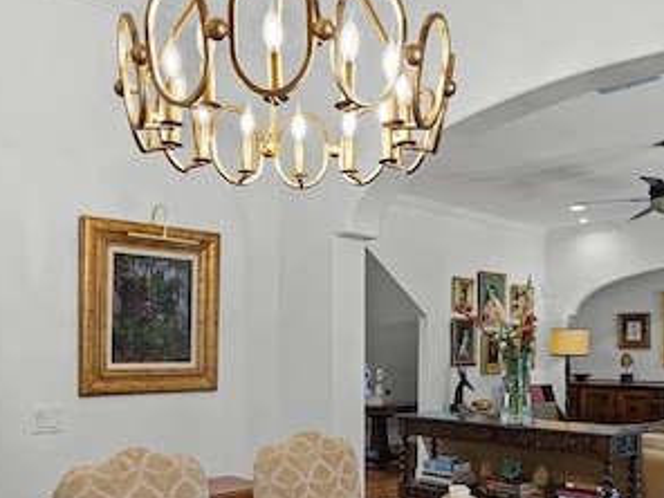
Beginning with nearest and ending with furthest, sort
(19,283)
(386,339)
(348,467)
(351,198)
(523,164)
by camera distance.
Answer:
(348,467) < (19,283) < (351,198) < (523,164) < (386,339)

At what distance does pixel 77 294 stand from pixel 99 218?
354mm

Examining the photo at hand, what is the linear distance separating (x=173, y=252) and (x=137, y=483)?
1.54m

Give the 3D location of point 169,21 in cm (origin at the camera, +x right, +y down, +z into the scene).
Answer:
(-76, -105, 346)

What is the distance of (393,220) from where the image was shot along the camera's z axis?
7.04 metres

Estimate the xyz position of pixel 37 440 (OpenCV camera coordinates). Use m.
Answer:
(-1.22, 0.80, 2.81)

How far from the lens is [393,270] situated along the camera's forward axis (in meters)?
7.01

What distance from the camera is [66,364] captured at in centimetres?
294

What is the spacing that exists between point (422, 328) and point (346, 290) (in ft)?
12.6

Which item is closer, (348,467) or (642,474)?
(348,467)

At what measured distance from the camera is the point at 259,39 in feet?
12.2

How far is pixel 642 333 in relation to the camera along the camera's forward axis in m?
8.77

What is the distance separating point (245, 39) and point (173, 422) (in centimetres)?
194

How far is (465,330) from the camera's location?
749 cm

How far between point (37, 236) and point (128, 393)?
79cm

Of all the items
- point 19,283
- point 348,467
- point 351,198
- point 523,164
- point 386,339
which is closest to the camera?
point 348,467

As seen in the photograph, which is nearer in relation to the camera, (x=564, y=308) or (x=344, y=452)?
(x=344, y=452)

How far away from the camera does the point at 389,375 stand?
859 centimetres

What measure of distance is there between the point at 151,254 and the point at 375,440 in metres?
5.38

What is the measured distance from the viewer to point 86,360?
2.99 metres

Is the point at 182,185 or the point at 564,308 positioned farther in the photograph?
the point at 564,308

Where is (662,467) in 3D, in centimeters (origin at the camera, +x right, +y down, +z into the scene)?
(193, 127, 387)

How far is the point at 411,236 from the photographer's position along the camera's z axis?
7.24 meters
